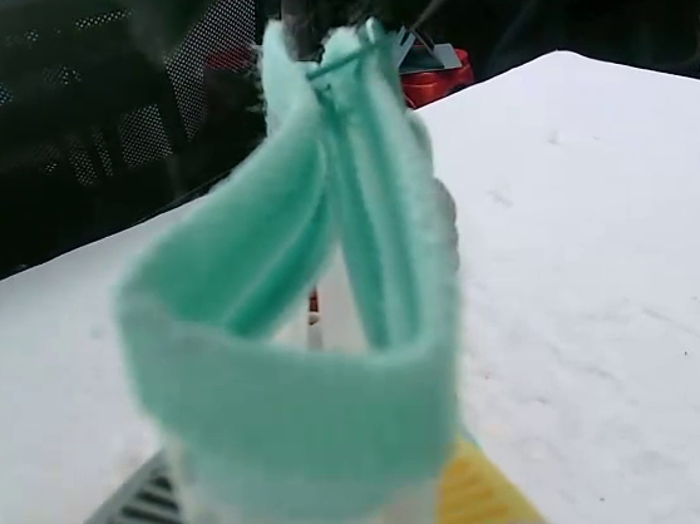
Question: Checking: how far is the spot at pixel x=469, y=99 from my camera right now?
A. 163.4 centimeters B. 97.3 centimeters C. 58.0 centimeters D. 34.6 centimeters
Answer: C.

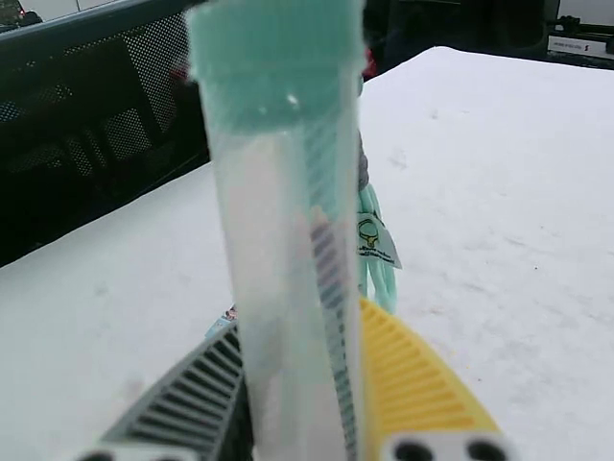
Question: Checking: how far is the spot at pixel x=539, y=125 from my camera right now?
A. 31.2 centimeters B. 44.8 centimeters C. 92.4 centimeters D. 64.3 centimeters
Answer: B.

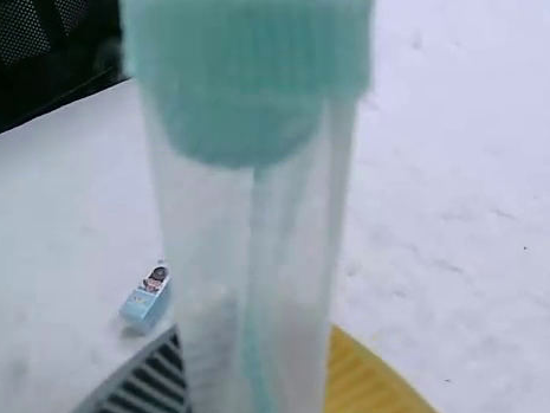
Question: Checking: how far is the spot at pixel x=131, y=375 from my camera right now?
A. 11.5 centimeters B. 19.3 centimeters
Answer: A.

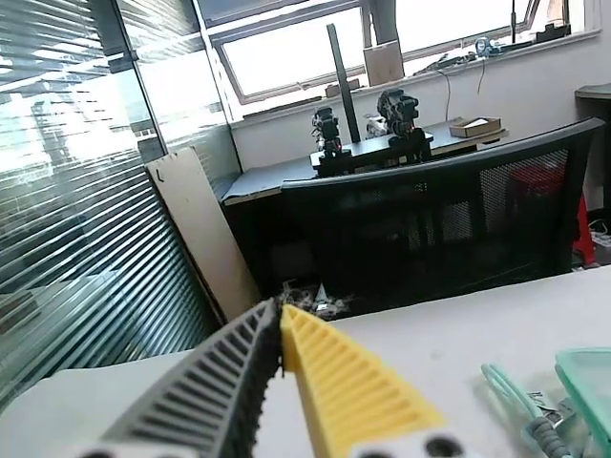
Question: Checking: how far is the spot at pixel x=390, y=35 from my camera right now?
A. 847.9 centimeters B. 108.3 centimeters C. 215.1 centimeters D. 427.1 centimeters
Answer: C.

